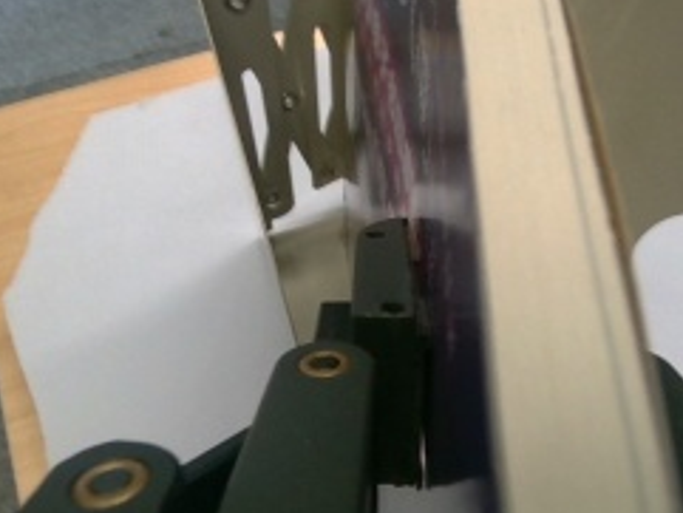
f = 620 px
> How much distance separates the camera from the spot at pixel 202,483 (millimeters)?
70
> What is the depth value of the spot at pixel 18,137 (millimeters)?
411
> What depth would a depth sensor at the camera report for the spot at pixel 588,15 (millimeters)?
256
> What's the depth of the spot at pixel 35,219 in this frame (millimeters)?
358
> distance camera the spot at pixel 43,117
Report lengths in millimeters.
417
> I need the actual distance from the spot at pixel 644,168 to the spot at pixel 43,117, not the on-screen one. Report lengths in millimeters.
364
> How far off is the spot at pixel 644,168 from whoever took this picture (millimeters)?
251
> What is the depth value of the spot at pixel 128,143 (millimeters)?
383
